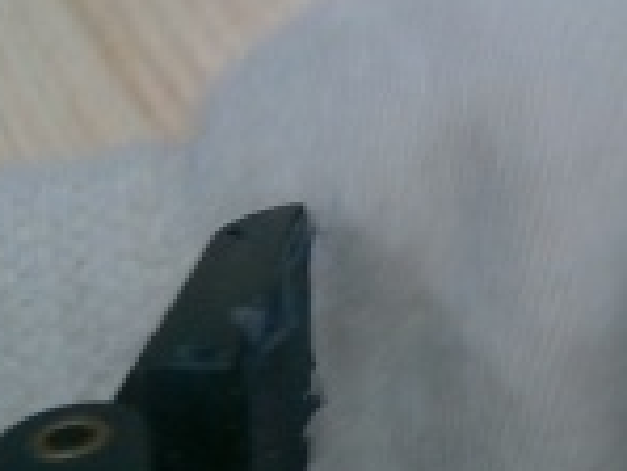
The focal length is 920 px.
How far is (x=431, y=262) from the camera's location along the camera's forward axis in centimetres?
11.3

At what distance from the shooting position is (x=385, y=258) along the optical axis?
114 millimetres

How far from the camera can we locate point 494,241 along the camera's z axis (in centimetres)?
11.1

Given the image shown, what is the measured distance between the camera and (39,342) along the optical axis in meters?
0.122

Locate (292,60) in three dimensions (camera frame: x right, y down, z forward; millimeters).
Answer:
(-3, -27, 140)

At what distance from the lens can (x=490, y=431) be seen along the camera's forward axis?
0.099m

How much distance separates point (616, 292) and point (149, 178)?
2.69 inches

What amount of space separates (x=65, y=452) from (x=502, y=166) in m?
0.067

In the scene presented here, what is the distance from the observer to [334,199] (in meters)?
0.119

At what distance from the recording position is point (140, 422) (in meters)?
0.070

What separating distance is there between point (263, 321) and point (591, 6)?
0.264 ft

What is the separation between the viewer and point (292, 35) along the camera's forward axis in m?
0.148

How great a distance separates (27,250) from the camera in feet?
0.430

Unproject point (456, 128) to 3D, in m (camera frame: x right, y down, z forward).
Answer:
(0.019, -0.014, 0.120)

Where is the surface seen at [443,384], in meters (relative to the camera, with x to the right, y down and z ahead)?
(0.015, 0.017, 0.104)
